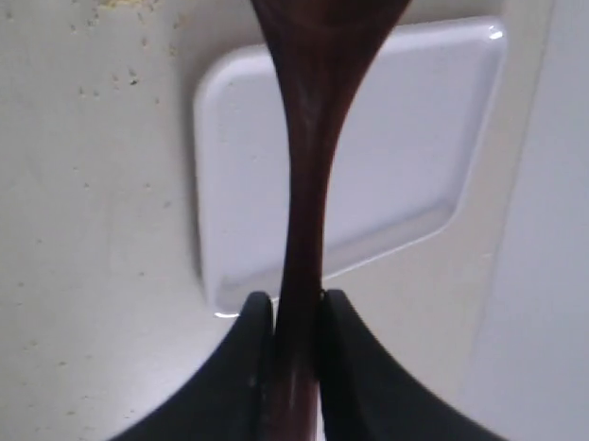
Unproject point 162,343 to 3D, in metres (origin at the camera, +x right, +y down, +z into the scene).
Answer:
(-0.093, 0.086, 0.334)

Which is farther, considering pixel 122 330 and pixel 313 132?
pixel 122 330

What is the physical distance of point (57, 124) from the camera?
222 millimetres

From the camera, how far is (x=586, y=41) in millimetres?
373

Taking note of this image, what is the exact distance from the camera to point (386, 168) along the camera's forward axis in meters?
0.374

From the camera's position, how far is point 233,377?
79 mm

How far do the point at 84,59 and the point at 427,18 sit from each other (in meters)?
0.226

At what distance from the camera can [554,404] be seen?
0.545m

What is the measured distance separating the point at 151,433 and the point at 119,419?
0.327 m

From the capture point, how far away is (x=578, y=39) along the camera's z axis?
1.241 ft

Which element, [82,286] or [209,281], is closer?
[82,286]

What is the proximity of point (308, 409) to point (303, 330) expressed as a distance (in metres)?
0.019

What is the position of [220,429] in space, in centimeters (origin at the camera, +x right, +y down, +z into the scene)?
(-1.0, 2.8, 6.4)

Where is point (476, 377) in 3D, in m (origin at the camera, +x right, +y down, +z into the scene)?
(0.253, 0.218, 0.664)

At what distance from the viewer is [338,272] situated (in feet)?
1.306

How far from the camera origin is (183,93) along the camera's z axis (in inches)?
9.79

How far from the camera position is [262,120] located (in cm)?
28.4

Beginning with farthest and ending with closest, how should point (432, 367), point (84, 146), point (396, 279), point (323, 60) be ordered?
point (432, 367)
point (396, 279)
point (84, 146)
point (323, 60)

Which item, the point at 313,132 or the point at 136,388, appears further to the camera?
the point at 136,388

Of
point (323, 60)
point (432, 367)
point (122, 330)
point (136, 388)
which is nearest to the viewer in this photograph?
point (323, 60)

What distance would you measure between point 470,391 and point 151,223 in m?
0.585

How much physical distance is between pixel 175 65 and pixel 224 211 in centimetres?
9.9

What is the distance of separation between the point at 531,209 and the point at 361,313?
0.205 m
